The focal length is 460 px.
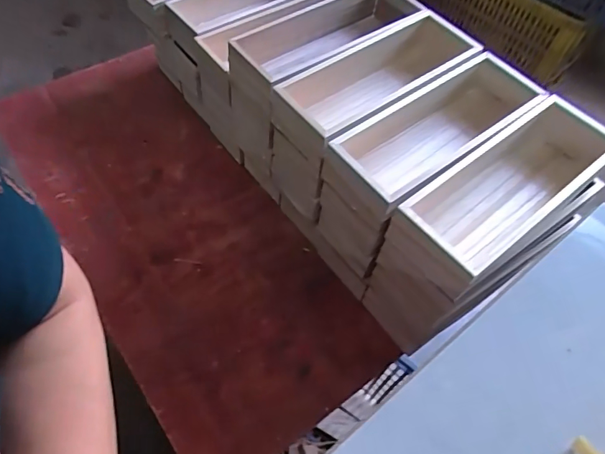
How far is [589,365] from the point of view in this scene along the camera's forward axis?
41.1 centimetres

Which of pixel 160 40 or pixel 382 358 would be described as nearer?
pixel 382 358

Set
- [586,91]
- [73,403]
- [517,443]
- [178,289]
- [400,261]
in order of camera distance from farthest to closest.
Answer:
1. [586,91]
2. [178,289]
3. [400,261]
4. [517,443]
5. [73,403]

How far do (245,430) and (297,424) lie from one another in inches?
2.60

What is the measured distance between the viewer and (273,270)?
699 mm

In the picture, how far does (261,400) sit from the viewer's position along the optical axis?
605 millimetres

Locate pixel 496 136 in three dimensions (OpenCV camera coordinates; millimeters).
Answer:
(222, -104, 545)

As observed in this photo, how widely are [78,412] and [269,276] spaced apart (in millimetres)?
428

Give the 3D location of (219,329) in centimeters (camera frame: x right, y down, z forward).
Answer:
(-11.8, 14.5, 65.1)

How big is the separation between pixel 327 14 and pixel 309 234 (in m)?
0.327

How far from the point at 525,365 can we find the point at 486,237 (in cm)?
17.0

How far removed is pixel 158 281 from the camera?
673 mm

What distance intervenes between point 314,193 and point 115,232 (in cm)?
32.6

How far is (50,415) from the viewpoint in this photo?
0.269m

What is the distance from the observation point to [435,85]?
0.598 meters

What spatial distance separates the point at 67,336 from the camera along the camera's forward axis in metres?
0.294

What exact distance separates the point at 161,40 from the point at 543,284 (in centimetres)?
70.5

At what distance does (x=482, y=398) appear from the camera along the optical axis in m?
0.393

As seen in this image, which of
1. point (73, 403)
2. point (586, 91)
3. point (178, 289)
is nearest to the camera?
point (73, 403)

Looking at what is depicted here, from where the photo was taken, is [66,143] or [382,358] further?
[66,143]

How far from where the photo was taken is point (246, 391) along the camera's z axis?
609 millimetres

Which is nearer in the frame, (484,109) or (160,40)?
(484,109)

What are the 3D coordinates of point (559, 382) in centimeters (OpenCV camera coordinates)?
(21.6, 13.1, 40.4)
